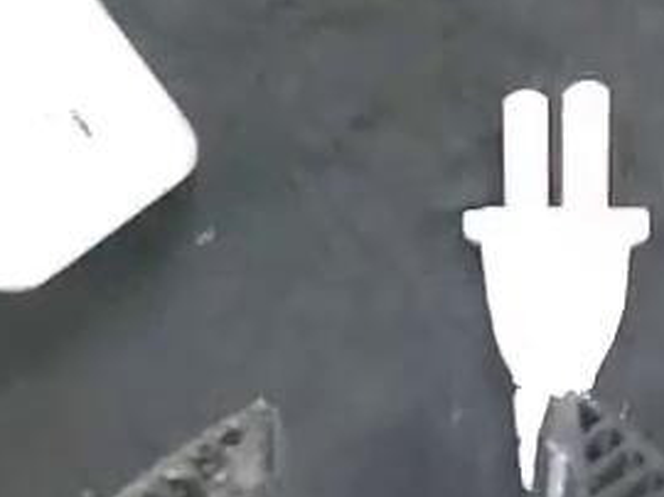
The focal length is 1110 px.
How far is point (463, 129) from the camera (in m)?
0.151
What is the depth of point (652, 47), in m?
0.154
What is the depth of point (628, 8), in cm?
15.3
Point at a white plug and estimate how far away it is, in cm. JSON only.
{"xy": [554, 262], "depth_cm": 14.8}
